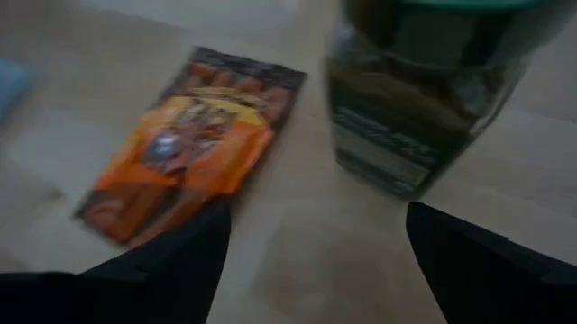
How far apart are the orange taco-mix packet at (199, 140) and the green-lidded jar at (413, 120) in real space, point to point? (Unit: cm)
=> 11.0 centimetres.
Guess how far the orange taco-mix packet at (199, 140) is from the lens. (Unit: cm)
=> 15.3 centimetres.
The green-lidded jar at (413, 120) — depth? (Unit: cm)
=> 7.6 centimetres.
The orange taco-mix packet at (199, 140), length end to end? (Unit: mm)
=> 121 millimetres.
